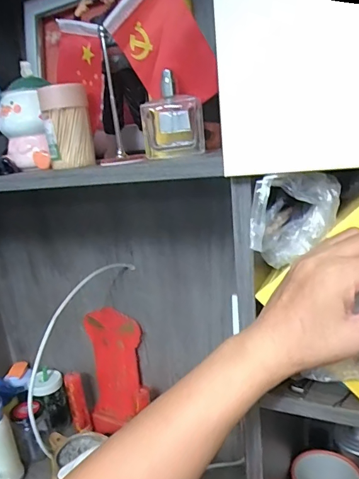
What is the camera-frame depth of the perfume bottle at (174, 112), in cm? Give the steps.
Edges: (167, 69), (167, 158)
Real span across the view ≈ 8.7 cm
Span in the image = 158 − 69 = 89 px
Focal length ≈ 410 px
Depth = focal length × real span ÷ span in the image = 410 × 8.7 ÷ 89 = 40.1 cm
